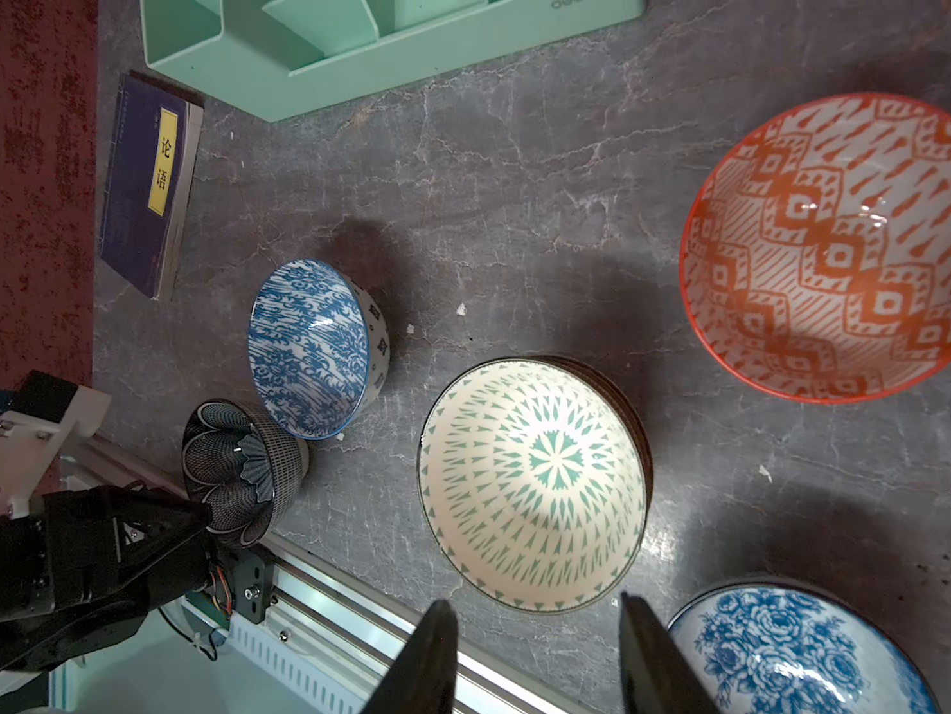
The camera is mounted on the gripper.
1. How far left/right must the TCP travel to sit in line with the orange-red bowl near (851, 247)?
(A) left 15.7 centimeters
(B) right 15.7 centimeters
B
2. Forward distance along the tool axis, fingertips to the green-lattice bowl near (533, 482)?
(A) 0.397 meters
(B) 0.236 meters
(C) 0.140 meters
C
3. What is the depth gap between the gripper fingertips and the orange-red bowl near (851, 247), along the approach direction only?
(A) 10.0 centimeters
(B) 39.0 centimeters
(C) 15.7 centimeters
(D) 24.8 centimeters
C
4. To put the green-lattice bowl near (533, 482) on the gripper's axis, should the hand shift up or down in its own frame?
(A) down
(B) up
A
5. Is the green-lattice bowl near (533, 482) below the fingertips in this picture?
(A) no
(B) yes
A
